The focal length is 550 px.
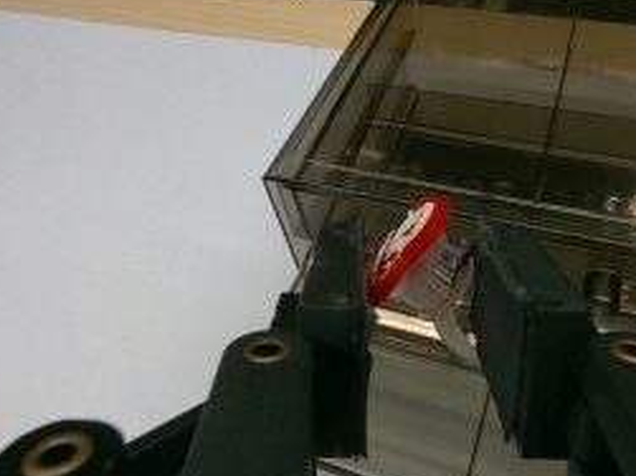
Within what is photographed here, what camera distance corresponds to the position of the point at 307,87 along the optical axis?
1.212ft

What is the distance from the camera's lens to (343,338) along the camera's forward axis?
0.072 m

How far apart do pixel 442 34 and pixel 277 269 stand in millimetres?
138

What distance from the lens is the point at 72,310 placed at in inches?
11.47

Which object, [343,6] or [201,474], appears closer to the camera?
[201,474]

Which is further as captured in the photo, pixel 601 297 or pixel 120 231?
pixel 120 231

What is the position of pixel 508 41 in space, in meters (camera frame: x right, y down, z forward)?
(0.083, -0.086, 0.233)

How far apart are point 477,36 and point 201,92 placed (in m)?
0.212

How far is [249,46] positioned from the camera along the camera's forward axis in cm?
41.0

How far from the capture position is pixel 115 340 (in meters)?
0.275

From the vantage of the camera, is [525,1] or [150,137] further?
[150,137]

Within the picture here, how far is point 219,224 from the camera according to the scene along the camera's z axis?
0.308m

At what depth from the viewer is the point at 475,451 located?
20.9 centimetres

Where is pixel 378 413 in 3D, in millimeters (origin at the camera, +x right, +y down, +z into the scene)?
(25, 72, 226)

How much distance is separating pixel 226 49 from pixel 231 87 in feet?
0.157

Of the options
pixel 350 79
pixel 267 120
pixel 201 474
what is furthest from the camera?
pixel 267 120

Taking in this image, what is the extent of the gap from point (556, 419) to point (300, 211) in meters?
0.121

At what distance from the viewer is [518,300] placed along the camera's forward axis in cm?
7.3

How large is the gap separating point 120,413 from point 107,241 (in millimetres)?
104

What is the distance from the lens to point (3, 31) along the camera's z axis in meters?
0.491

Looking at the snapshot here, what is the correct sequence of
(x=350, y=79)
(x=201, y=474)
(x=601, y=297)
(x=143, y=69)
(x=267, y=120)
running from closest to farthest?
(x=201, y=474)
(x=601, y=297)
(x=350, y=79)
(x=267, y=120)
(x=143, y=69)

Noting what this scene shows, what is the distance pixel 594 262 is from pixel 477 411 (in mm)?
97

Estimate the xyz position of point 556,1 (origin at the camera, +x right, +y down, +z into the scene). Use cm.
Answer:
(9.7, -9.7, 21.4)
